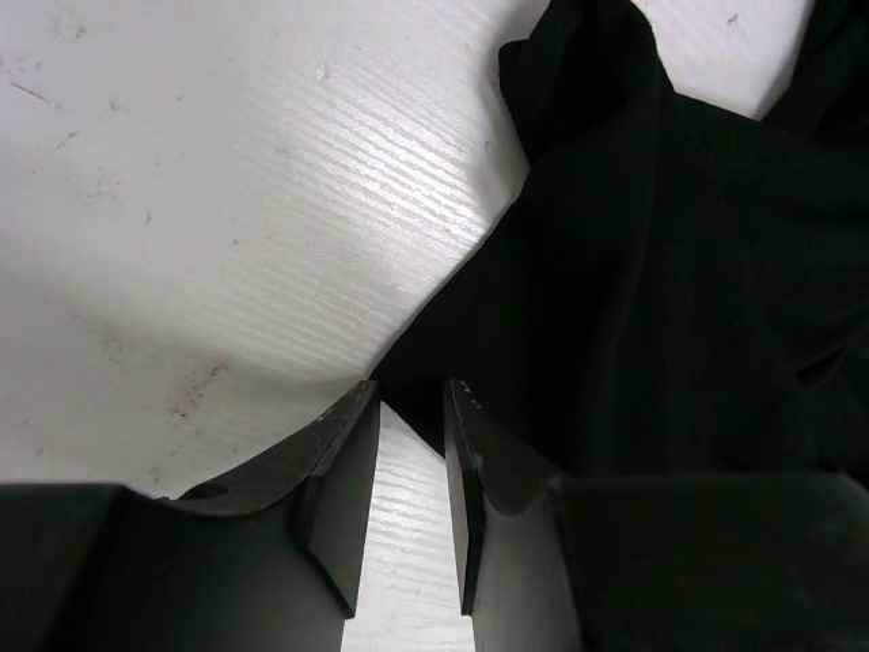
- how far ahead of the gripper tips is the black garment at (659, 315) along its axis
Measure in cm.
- The black garment at (659, 315) is 3.1 centimeters ahead.
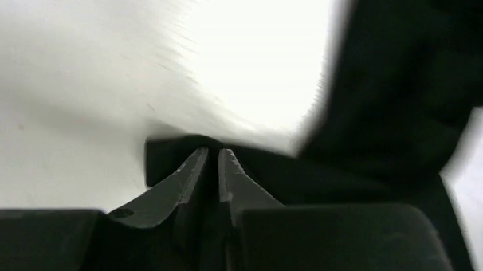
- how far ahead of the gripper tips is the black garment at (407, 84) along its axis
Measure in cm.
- The black garment at (407, 84) is 7.1 centimeters ahead.
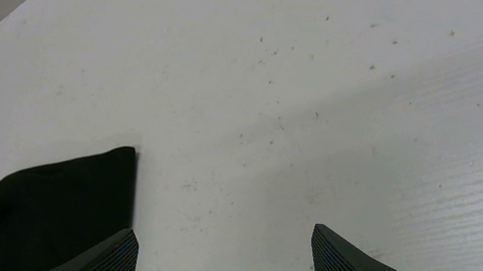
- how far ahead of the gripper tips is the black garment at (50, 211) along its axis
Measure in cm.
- The black garment at (50, 211) is 13.8 centimeters ahead.
